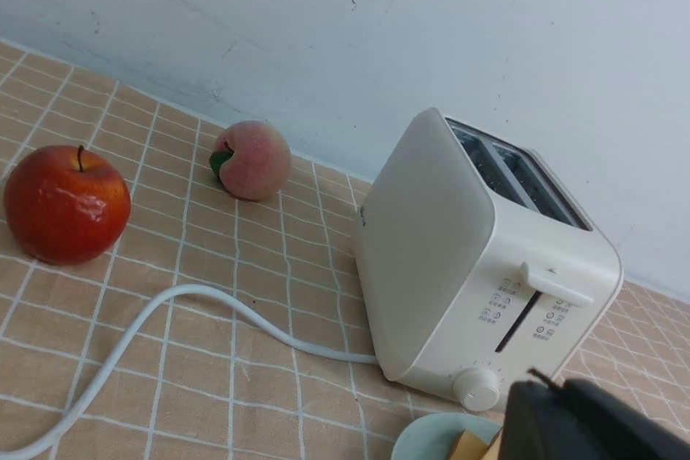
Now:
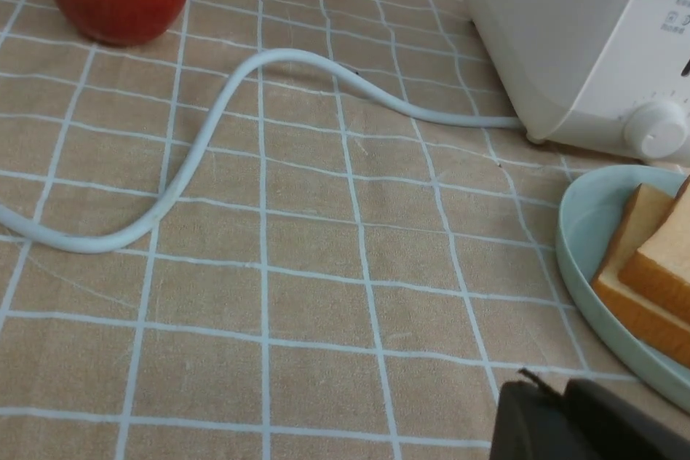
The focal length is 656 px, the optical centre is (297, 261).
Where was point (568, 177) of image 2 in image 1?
[411, 415]
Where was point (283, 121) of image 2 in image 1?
[184, 344]
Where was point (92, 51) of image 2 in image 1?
[31, 267]
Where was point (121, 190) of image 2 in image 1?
[34, 404]
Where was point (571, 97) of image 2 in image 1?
[413, 356]
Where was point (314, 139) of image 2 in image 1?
[206, 364]
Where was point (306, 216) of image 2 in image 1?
[187, 438]
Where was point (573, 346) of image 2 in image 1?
out of view
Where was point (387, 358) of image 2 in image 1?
out of view
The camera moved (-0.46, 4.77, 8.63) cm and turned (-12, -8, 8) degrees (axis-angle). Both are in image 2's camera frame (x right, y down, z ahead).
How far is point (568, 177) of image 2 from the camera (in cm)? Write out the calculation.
In image 1: (411, 415)
Lens distortion: small
Corrected for the turn = (411, 415) rotated by (12, 8, -8) degrees = (516, 254)
Parallax in y = 254 - 177 = 77 px
Pixels from centre = 254 - 261 = -7 px
Depth = (focal length * move down - pixels from centre * move ahead) / parallax = (656 * 4.77 - (-7) * 8.63) / 77 = (3129.12 - (-60.41)) / 77 = 3189.53 / 77 = 41.4 cm
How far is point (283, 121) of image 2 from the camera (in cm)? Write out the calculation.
In image 1: (184, 344)
Lens distortion: small
Corrected for the turn = (184, 344) rotated by (12, 8, -8) degrees = (280, 214)
Parallax in y = 214 - 121 = 93 px
Pixels from centre = 214 - 261 = -47 px
Depth = (focal length * move down - pixels from centre * move ahead) / parallax = (656 * 4.77 - (-47) * 8.63) / 93 = (3129.12 - (-405.61)) / 93 = 3534.73 / 93 = 38.0 cm
